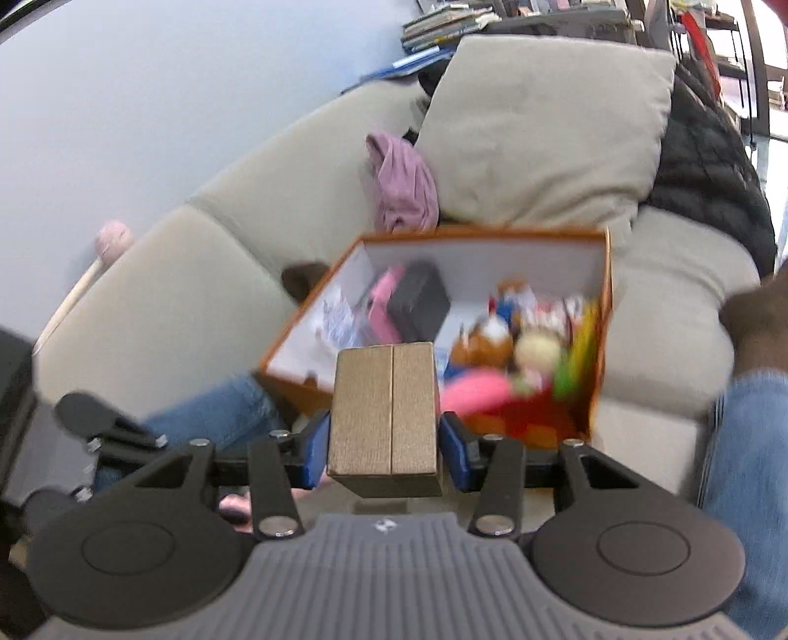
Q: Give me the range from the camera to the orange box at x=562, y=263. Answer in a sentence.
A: The camera is 337mm from the orange box at x=562, y=263.
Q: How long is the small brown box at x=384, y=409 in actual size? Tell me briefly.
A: Around 56mm long.
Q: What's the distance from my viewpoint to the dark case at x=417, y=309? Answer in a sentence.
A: I'd estimate 403mm.
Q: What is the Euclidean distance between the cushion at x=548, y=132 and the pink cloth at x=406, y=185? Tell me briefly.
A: Estimated: 247mm.
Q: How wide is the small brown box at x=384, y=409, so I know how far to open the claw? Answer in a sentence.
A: It measures about 35mm.
